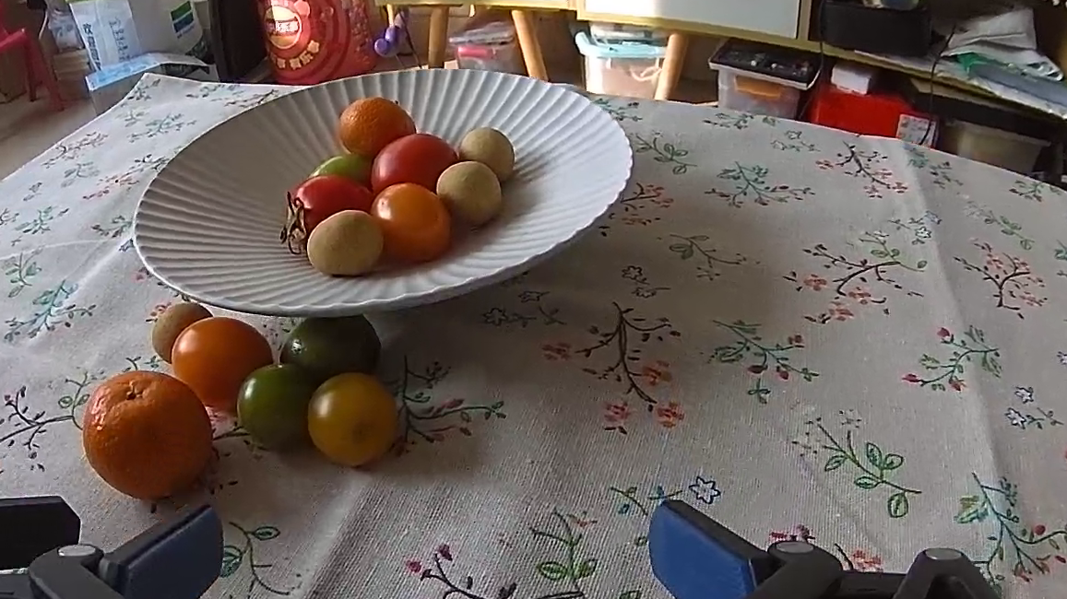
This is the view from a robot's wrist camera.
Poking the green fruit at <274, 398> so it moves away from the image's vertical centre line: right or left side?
Right.

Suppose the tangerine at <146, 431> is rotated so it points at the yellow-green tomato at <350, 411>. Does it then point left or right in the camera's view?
Right.

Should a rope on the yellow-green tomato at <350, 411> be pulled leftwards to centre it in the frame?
No.

